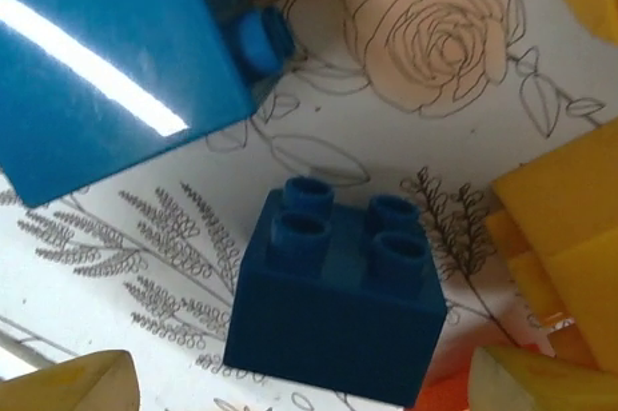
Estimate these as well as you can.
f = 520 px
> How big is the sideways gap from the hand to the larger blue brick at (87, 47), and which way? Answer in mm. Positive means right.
-28
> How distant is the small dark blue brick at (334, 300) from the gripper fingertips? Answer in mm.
24
